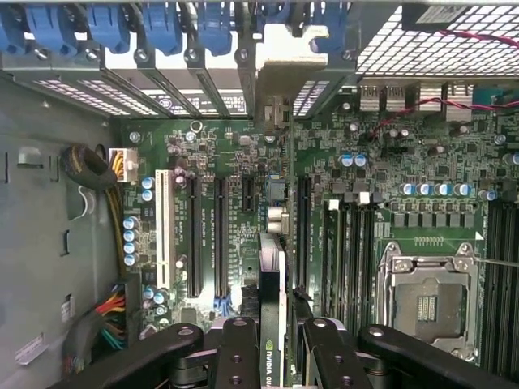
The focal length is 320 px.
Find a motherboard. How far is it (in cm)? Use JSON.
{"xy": [383, 220], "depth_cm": 23.8}
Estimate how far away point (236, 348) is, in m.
0.089
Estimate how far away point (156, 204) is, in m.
0.228
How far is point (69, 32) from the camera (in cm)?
11.8
